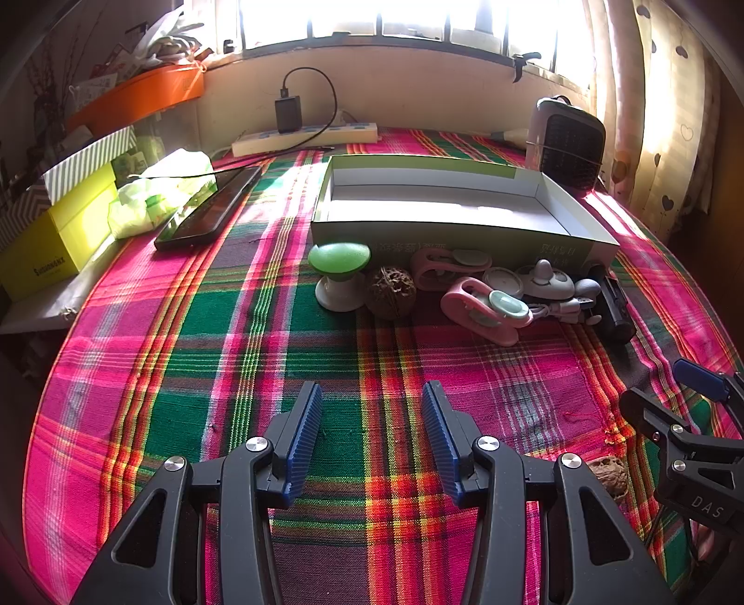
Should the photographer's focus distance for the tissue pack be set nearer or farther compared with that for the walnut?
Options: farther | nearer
farther
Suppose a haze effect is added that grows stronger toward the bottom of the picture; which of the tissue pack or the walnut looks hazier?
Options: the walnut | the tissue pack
the walnut
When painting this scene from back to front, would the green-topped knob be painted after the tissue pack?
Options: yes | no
yes
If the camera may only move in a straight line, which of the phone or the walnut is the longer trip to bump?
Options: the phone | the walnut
the phone
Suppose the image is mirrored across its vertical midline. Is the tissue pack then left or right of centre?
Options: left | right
right
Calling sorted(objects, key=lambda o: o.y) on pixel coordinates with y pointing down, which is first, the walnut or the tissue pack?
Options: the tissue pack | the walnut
the tissue pack
